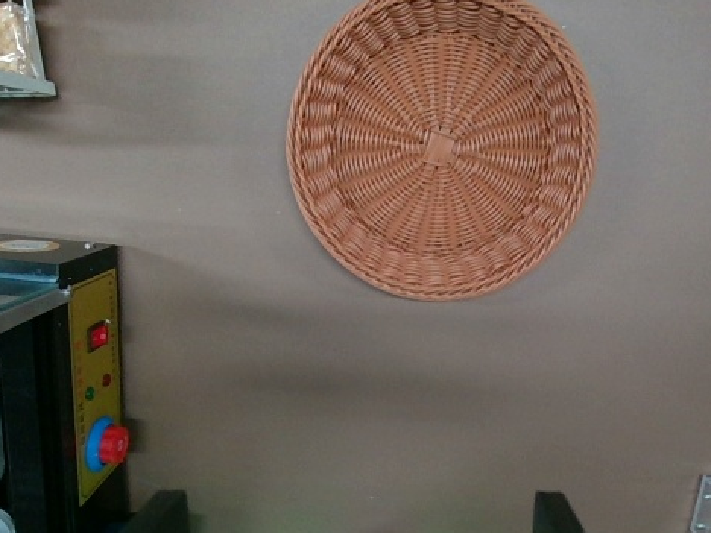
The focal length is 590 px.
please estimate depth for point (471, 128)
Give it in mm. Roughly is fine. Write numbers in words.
Five hundred ninety-three millimetres

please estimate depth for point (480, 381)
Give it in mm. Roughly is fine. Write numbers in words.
Six hundred fifty-eight millimetres

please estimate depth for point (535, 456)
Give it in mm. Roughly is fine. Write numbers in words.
Six hundred seventy millimetres

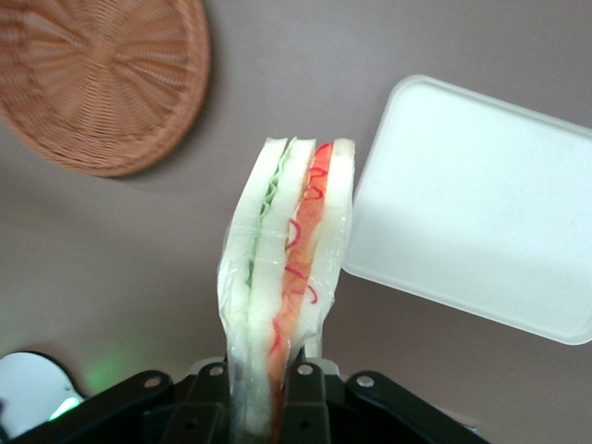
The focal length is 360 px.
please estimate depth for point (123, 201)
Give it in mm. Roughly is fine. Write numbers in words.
Five hundred eight millimetres

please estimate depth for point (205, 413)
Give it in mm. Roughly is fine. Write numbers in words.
Ninety millimetres

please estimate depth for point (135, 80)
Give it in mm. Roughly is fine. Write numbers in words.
Four hundred forty-seven millimetres

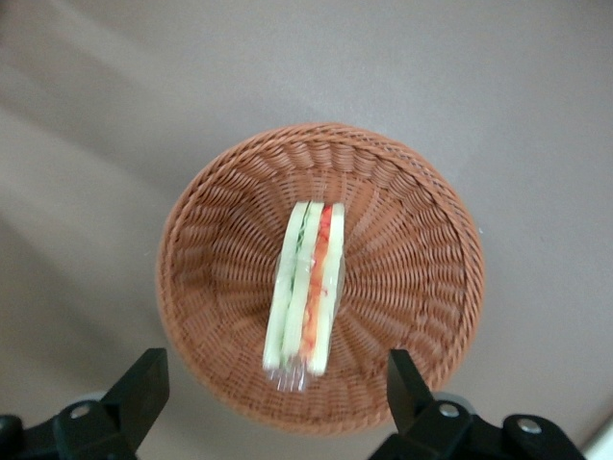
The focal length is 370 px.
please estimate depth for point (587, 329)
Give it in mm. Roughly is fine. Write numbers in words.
Three hundred eighty millimetres

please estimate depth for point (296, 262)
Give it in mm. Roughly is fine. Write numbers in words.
Three hundred three millimetres

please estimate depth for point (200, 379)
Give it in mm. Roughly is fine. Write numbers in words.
Three hundred fifty-seven millimetres

